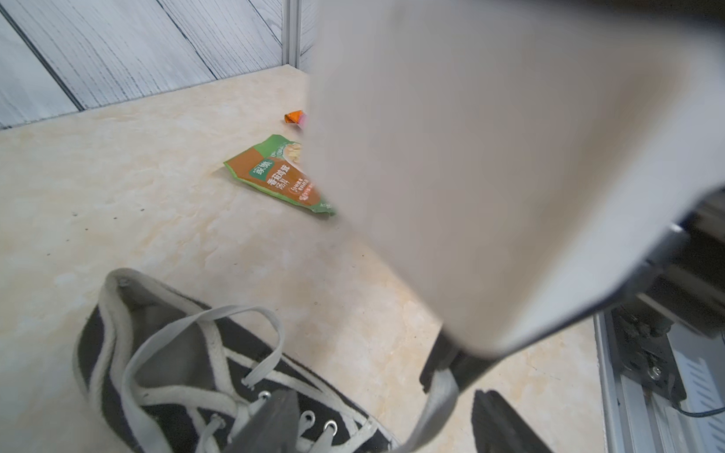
**Which is farther from the spot the photo was taken from, the surface at (125, 92) or the surface at (189, 410)?**
The surface at (125, 92).

**I'd like the distance from the camera to the surface at (206, 72).**
About 56.9 centimeters.

**Camera distance of the surface at (149, 252)?**
About 27.7 centimeters.

**What is the depth value of the surface at (73, 273)?**
About 25.0 centimeters.

**I want to know how far the surface at (125, 92) is from the surface at (105, 258).**
About 33.5 centimeters.

**Let me know the depth of the surface at (325, 371).**
About 23.5 centimeters.

**Estimate how far the surface at (73, 273) lies from the surface at (325, 371) in the physical scene.**
About 21.6 centimeters.

**Depth to the surface at (105, 258), please.**
About 26.5 centimeters.

